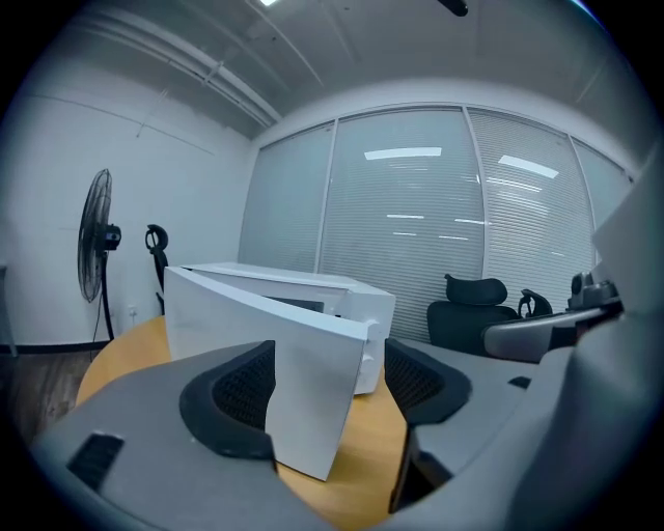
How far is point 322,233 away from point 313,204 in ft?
0.872

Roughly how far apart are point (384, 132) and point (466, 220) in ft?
2.903

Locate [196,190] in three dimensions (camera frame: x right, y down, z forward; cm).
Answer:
(-141.9, -78.1, 123.9)

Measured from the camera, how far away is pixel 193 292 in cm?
15.9

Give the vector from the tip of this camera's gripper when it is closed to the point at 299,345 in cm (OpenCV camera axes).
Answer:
(-3.6, 1.5, 1.1)

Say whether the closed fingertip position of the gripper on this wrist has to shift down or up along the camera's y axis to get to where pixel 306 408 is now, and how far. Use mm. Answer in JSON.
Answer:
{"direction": "down", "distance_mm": 97}

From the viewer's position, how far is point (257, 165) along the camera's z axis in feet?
5.198

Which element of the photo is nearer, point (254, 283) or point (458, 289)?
point (254, 283)

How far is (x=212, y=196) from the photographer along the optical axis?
55.07 inches

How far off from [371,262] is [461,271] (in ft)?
1.764

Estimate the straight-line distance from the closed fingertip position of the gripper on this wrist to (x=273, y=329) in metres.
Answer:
0.056

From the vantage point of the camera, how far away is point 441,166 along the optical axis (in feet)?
2.602

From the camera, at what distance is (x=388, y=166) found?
3.114 feet

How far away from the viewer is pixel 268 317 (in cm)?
11.3

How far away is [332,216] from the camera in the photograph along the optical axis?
112.3 cm

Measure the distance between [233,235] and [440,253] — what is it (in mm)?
1981

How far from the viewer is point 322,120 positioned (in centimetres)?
119.3

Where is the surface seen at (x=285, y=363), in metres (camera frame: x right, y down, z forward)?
(-0.044, 0.093, 0.129)

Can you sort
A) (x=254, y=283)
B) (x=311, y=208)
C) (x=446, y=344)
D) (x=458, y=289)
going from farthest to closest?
(x=311, y=208) → (x=458, y=289) → (x=446, y=344) → (x=254, y=283)

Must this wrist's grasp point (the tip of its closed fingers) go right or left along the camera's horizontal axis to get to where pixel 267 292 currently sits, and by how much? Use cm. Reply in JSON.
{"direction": "left", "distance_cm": 13.1}

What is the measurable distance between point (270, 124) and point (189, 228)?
1.595 metres

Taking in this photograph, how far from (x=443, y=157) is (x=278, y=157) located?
1.528 metres

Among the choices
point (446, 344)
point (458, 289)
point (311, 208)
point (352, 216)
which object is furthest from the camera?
point (311, 208)

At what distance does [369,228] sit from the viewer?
0.999 metres

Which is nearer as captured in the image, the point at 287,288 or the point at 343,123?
the point at 287,288

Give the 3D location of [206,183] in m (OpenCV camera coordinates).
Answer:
(-1.364, -0.892, 1.319)

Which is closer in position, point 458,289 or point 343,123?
point 458,289
